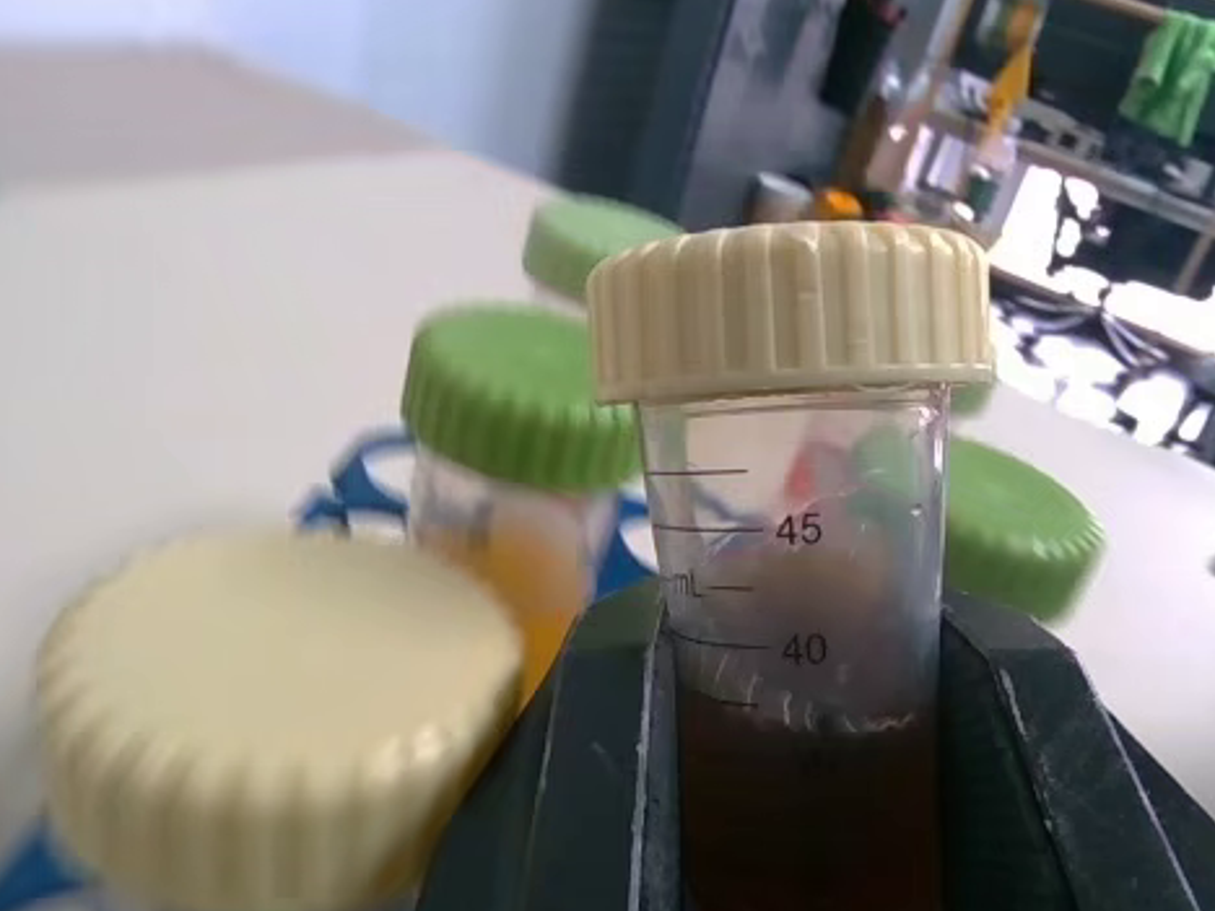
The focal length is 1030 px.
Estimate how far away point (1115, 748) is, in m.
0.068
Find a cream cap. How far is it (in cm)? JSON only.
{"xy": [808, 304], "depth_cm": 7.1}
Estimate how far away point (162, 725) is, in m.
0.070
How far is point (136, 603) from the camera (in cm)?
8.0
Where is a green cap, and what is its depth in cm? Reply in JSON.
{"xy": [497, 400], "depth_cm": 12.4}
